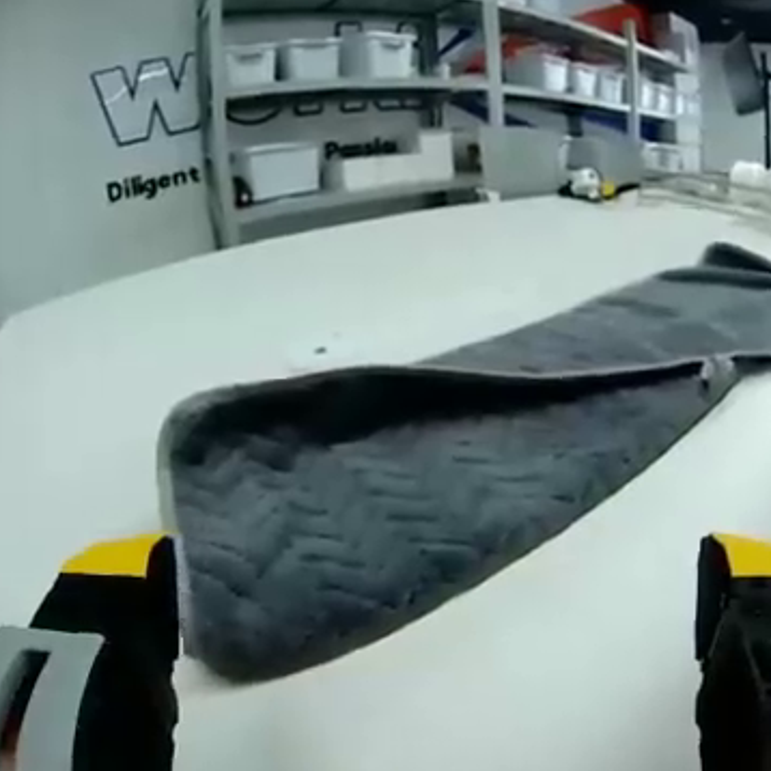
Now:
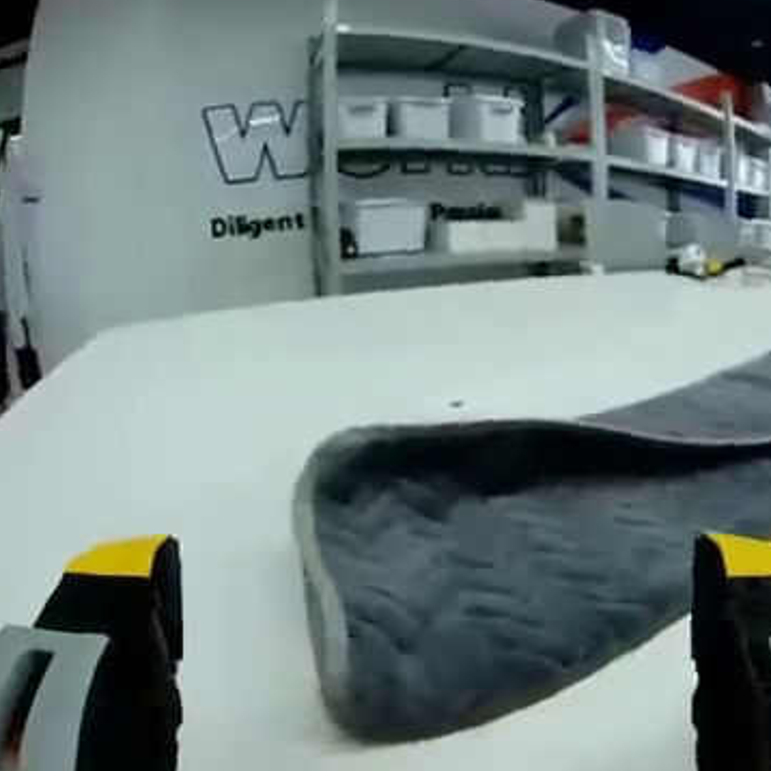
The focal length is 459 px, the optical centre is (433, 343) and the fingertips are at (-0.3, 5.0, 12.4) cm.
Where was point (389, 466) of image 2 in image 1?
[237, 424]
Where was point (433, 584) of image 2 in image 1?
[269, 533]
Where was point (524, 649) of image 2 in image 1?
[345, 592]
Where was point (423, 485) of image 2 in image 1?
[270, 439]
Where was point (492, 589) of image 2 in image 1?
[322, 535]
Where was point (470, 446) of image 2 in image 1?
[307, 398]
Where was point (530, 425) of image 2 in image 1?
[366, 372]
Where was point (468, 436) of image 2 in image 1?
[300, 389]
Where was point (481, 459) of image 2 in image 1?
[322, 409]
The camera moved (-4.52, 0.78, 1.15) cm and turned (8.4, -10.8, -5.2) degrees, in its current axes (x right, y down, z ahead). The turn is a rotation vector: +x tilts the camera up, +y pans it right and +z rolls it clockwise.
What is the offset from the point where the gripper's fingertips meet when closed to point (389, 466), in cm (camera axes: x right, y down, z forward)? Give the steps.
Match in image 1: (237, 424)
Lens distortion: too large to triangulate
Estimated depth ≈ 22.0 cm
Right of the camera ≈ -2.2 cm
Down from the camera ≈ 6.1 cm
From the fingertips = (right, down, depth) − fingertips = (-2.2, 6.1, 22.0) − (-0.3, 5.0, 12.4) = (-1.9, 1.1, 9.6) cm
Between the fingers? no
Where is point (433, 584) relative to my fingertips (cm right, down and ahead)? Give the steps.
Match in image 1: (269, 533)
Lens distortion: too large to triangulate
Estimated depth ≈ 16.3 cm
Right of the camera ≈ 0.0 cm
Down from the camera ≈ 9.5 cm
From the fingertips = (right, down, depth) − fingertips = (0.0, 9.5, 16.3) − (-0.3, 5.0, 12.4) = (0.3, 4.5, 3.9) cm
Between the fingers? no
